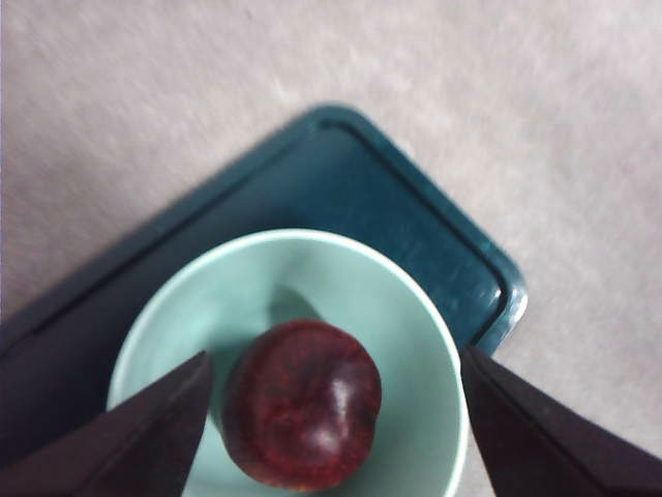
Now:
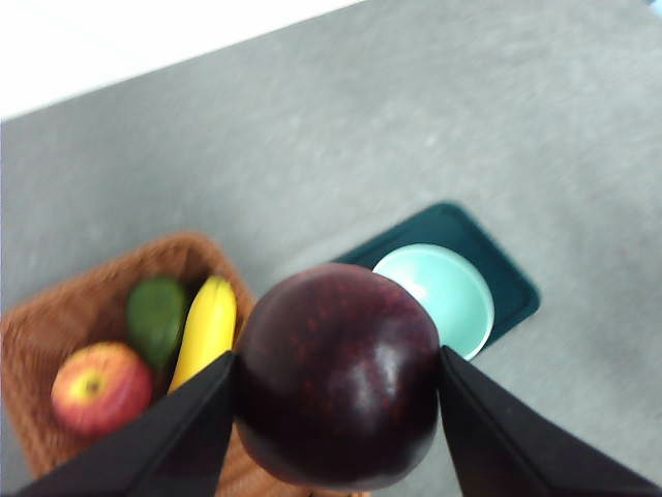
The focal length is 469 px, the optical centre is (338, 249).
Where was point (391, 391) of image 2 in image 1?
moved
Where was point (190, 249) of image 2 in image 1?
out of view
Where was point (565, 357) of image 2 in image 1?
[580, 393]
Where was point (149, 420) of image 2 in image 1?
on the gripper
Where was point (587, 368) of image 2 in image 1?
[617, 404]
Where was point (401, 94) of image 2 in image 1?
out of view
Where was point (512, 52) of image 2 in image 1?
out of view
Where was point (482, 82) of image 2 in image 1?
out of view
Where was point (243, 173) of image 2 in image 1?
out of view
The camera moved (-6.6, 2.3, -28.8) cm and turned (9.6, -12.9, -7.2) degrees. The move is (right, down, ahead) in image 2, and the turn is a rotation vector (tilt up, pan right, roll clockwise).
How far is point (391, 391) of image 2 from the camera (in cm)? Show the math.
Same point in image 1: it moved, so can't triangulate
Estimated depth ≈ 10.3 cm
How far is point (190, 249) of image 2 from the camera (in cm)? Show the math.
Same point in image 1: out of view, so can't triangulate
Estimated depth ≈ 43.5 cm
